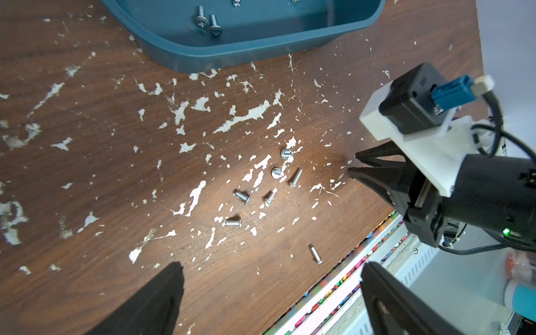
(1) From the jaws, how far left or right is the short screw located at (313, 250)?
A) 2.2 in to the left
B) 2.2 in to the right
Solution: B
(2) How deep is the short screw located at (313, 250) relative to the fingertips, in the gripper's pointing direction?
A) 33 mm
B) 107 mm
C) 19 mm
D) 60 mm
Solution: B
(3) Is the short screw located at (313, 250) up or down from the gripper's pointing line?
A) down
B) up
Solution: A
